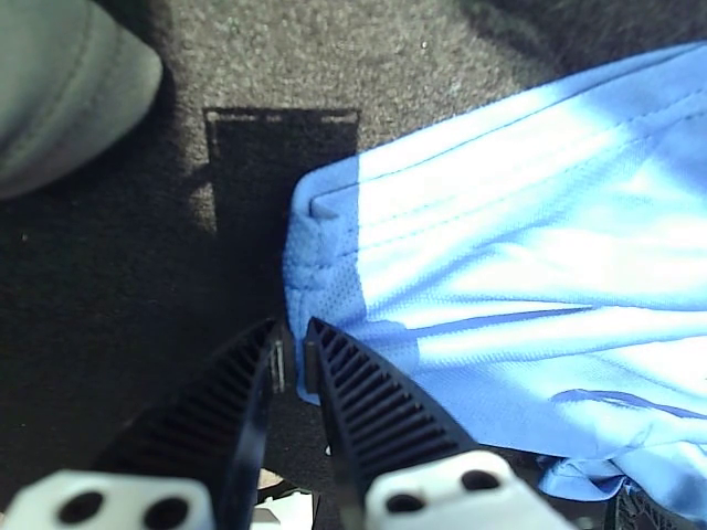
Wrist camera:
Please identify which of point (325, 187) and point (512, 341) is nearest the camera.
point (325, 187)
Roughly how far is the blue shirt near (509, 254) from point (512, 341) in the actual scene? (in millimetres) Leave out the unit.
32
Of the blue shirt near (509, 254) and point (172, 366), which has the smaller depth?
blue shirt near (509, 254)
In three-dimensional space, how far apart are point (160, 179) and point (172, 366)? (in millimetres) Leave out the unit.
82
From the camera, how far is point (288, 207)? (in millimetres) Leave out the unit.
147
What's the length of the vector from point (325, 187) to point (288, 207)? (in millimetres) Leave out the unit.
13
